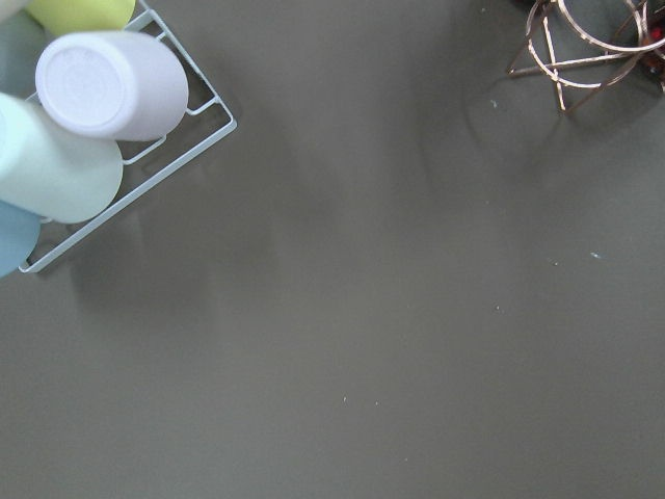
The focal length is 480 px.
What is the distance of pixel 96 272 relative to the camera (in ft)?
1.40

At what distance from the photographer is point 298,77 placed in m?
0.43

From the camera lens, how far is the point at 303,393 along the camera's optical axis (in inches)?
16.15

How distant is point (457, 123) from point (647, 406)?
0.925 feet

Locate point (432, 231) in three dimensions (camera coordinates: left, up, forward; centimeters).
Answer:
(-8.5, 1.8, 41.2)

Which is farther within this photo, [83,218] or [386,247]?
[386,247]

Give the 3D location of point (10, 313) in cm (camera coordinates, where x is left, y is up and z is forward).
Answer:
(28.7, -5.4, 42.9)

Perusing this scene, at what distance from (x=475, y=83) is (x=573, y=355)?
0.24 meters

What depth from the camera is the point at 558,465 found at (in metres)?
0.39

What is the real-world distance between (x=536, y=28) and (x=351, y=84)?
0.16 metres

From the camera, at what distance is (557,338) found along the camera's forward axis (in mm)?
400

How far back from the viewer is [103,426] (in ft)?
1.37

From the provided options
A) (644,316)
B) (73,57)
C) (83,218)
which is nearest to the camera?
(73,57)

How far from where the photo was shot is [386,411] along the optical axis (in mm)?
405

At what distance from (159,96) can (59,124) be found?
6.0 centimetres

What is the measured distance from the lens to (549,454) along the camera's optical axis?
1.297 feet

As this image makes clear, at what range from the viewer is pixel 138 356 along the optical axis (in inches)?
16.55

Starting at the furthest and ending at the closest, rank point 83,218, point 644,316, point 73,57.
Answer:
point 644,316
point 83,218
point 73,57

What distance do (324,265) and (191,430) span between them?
18.2cm

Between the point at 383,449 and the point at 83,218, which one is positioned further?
the point at 383,449

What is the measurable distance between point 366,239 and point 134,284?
8.14 inches

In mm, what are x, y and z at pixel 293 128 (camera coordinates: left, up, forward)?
(35, 109, 425)
